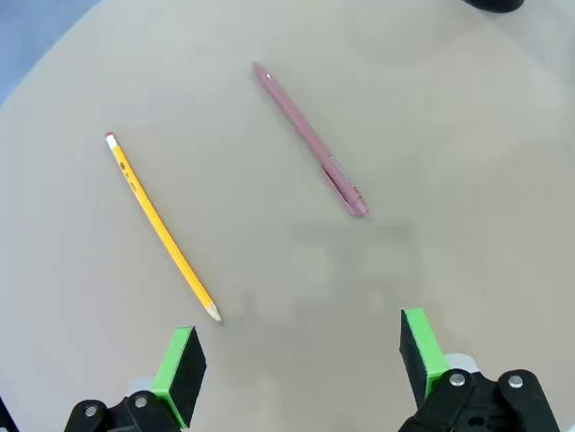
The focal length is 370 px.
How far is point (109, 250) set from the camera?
0.919 feet

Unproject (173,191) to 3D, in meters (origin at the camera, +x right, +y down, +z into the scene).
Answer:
(-0.089, -0.019, 0.275)

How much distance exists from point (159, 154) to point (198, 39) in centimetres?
10.7

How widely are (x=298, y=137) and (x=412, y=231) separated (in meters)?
0.10

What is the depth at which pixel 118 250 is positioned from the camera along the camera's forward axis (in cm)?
27.8

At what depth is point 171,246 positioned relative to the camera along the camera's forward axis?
0.867 ft

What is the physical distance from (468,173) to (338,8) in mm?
169

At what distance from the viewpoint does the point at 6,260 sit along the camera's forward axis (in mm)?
305

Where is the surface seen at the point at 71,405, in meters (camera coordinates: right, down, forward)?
(-0.206, 0.177, 0.272)

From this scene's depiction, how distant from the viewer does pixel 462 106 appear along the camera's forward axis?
243 millimetres

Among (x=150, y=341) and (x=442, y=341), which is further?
(x=150, y=341)

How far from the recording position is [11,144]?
32.2 centimetres

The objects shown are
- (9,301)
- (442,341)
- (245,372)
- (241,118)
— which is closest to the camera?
(442,341)

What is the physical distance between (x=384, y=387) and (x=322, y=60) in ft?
0.81

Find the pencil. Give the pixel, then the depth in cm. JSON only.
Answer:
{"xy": [163, 228], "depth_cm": 26.8}

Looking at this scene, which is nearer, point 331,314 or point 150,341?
point 331,314

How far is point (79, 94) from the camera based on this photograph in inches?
12.14

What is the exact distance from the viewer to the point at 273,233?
0.26 meters
